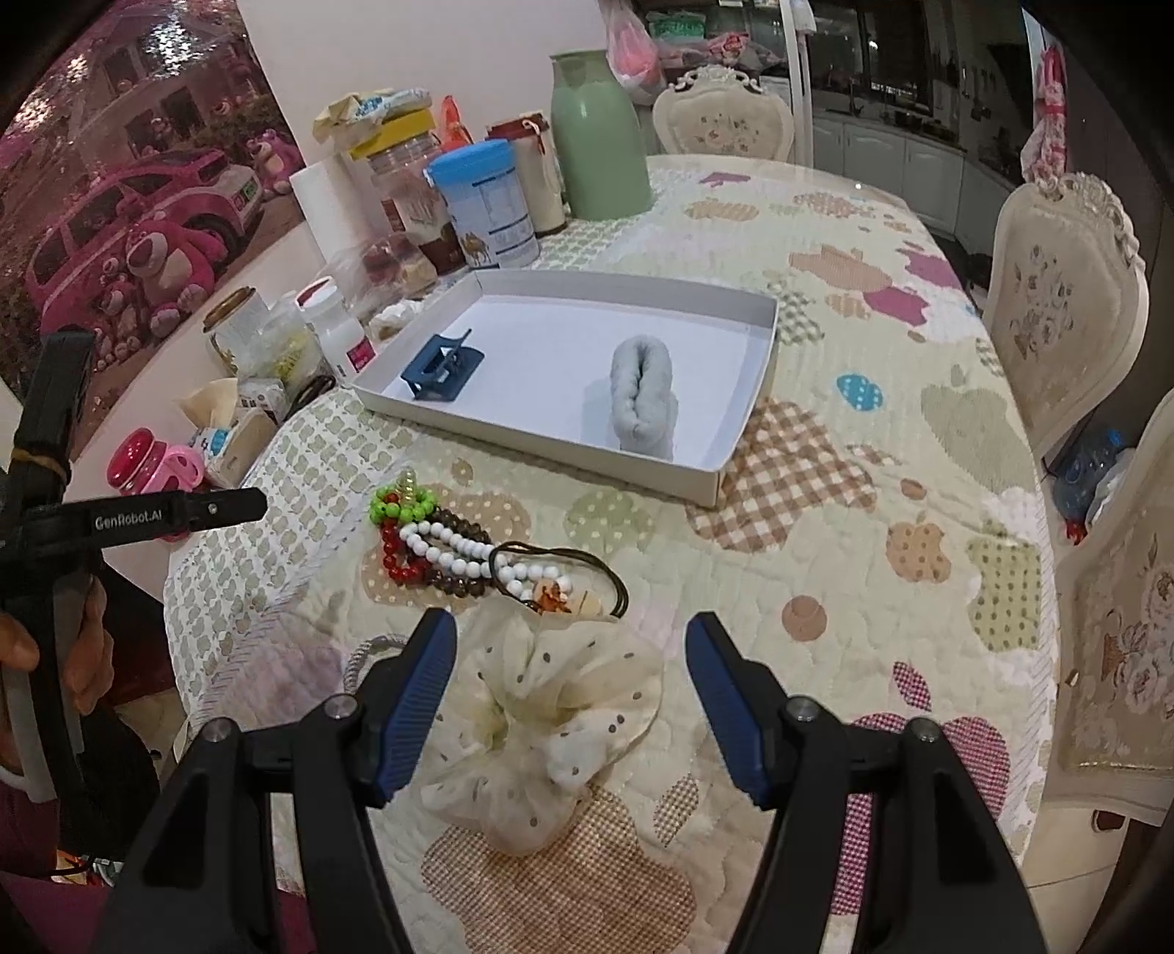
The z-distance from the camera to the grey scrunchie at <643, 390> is 27 centimetres.
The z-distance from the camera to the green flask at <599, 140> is 47 centimetres.
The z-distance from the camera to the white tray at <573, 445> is 27 centimetres.
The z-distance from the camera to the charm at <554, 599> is 23 centimetres.
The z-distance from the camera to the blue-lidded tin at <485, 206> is 44 centimetres.
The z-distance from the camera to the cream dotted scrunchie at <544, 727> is 18 centimetres.
